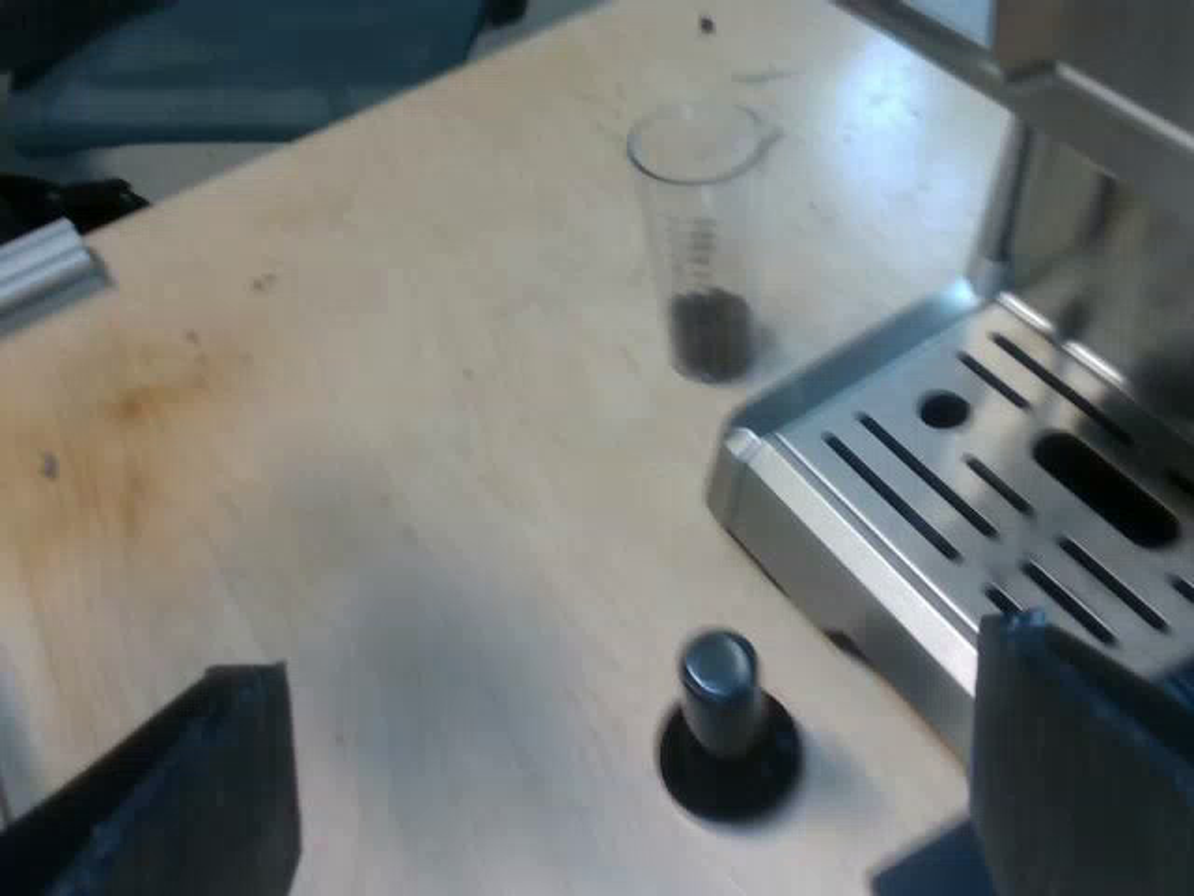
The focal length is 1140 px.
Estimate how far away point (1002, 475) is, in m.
0.393
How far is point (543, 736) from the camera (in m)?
0.414
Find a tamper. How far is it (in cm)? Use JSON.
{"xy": [724, 719], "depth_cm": 35.1}
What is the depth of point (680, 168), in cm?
46.3
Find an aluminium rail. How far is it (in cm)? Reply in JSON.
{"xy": [47, 271], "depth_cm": 59.3}
